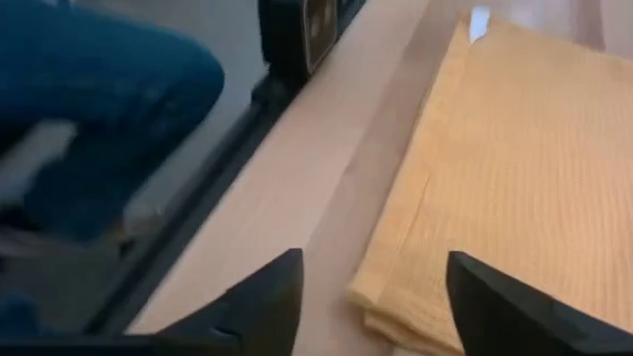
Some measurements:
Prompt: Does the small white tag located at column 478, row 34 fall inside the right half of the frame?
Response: yes

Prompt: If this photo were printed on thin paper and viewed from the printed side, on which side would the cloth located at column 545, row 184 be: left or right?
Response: right

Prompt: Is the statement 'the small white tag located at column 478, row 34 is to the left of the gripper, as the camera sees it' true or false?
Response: false

